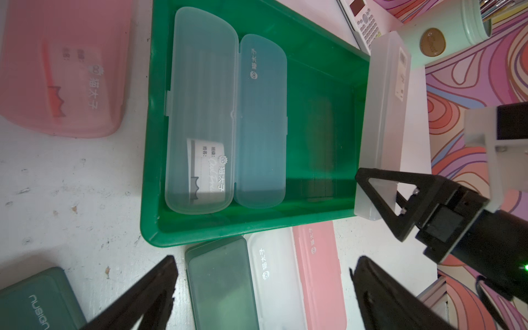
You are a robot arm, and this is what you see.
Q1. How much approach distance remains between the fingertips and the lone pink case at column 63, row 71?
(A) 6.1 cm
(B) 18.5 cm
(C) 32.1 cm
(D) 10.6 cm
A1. D

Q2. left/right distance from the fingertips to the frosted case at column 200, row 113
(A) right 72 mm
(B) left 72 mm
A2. B

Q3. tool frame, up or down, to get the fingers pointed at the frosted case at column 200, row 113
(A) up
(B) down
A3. A

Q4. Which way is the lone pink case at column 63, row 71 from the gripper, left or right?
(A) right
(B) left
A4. B

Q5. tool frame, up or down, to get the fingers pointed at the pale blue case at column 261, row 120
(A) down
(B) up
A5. B

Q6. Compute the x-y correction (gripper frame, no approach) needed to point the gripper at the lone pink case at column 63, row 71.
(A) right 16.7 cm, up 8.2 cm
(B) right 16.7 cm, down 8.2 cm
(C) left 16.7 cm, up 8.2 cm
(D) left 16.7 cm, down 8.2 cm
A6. C

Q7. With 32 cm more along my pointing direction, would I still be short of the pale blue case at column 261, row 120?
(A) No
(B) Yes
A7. A

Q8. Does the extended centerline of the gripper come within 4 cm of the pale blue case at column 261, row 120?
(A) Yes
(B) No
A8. A

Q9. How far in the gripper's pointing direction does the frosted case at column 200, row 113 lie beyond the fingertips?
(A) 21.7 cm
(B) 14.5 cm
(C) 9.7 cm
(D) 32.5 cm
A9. B

